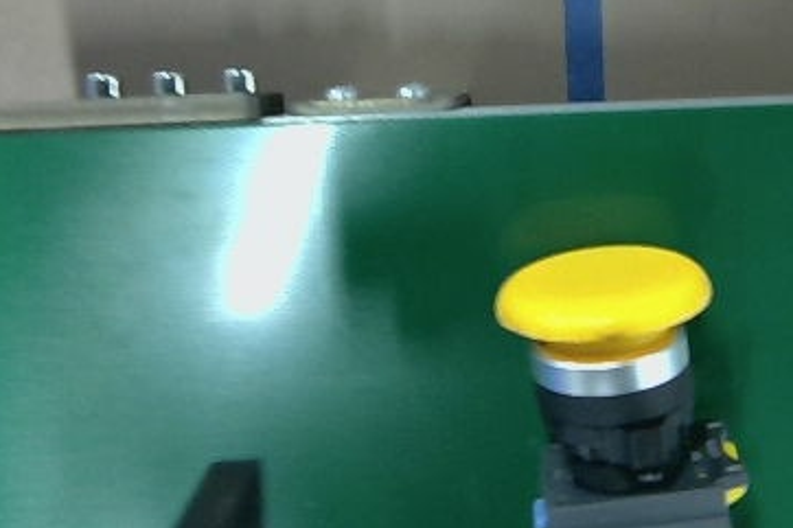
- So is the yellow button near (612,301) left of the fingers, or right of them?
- Right.
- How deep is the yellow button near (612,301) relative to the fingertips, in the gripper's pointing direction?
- 0.033 meters.
